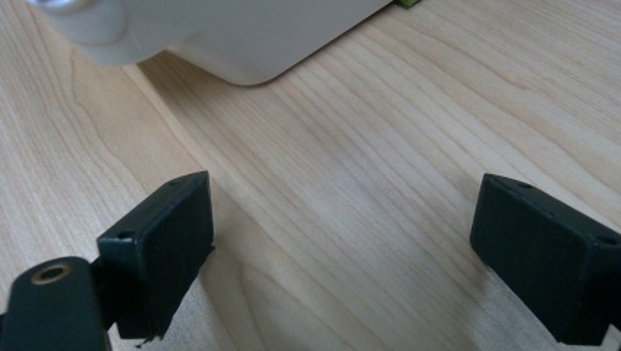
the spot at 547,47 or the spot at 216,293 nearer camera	The spot at 216,293.
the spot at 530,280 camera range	69 mm.
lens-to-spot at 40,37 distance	146 mm.
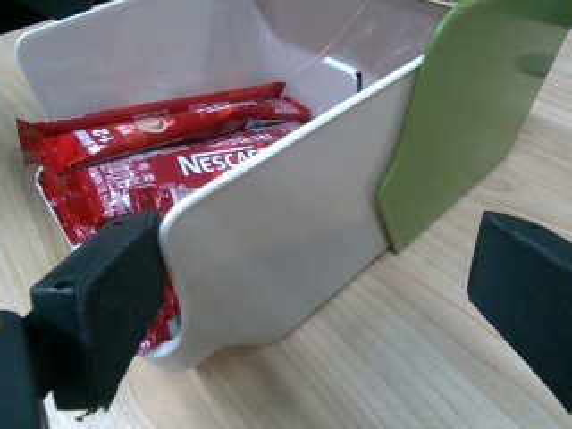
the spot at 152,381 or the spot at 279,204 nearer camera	The spot at 279,204.
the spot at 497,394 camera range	164 mm.
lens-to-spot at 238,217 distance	93 mm.
